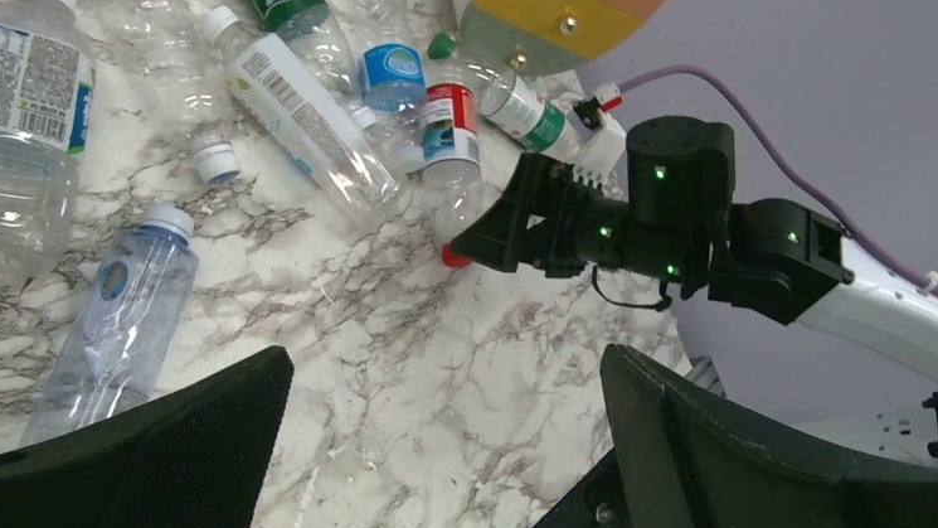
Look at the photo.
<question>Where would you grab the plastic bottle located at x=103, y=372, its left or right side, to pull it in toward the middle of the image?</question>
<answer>right</answer>
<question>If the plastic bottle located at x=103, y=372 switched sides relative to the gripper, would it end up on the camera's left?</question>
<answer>no</answer>
